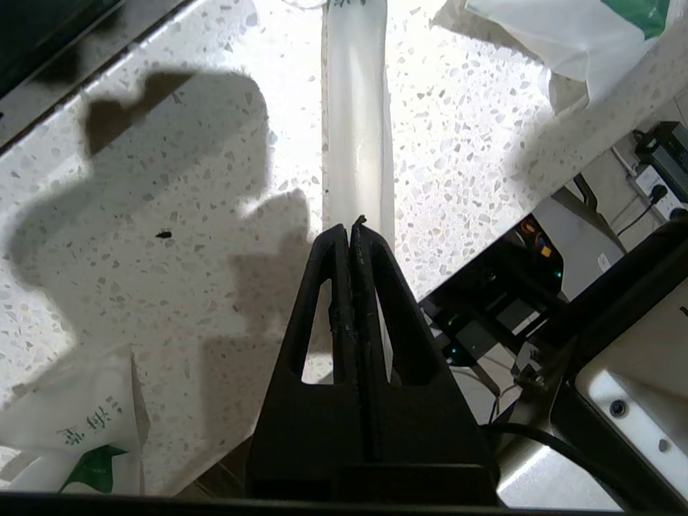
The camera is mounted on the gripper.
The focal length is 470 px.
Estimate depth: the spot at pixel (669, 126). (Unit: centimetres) It's 123.2 cm away.
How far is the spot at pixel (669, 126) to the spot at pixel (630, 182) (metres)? That's roughly 0.154 m.
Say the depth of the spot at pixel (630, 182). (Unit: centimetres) Approximately 129.6 cm.
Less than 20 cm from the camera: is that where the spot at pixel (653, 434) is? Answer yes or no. no
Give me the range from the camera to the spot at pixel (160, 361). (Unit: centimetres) The spot at pixel (160, 361) sits about 20.6 cm away.
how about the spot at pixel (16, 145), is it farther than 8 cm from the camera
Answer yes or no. yes
